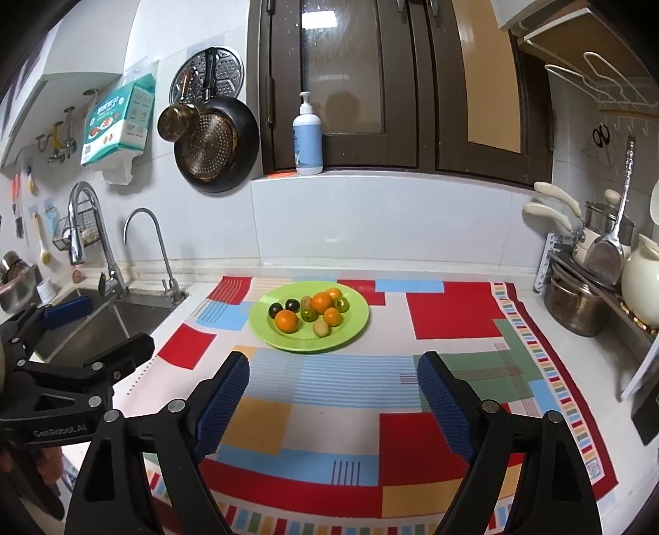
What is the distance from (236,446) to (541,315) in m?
0.628

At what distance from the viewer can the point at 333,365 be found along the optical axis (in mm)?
362

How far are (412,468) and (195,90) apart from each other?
76.3cm

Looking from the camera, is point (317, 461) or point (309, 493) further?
point (317, 461)

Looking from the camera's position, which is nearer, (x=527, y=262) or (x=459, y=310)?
(x=459, y=310)

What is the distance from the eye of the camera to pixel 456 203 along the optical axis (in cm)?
47.4

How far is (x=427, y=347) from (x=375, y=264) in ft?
0.767

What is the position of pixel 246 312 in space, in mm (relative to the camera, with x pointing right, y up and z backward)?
(-176, -59, -491)

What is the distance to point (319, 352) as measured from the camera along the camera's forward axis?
1.271ft

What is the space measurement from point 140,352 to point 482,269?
62.5 centimetres

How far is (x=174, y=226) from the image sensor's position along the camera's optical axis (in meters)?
0.571

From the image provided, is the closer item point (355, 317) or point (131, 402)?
point (131, 402)

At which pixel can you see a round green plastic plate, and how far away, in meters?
(354, 326), 0.421 meters

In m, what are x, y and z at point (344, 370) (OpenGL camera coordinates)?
(0.017, -0.127, -0.353)

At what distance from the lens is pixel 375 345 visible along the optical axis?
15.68 inches

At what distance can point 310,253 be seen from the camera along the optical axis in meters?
0.570

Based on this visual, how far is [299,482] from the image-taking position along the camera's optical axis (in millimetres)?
203

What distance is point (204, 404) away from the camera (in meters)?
0.072
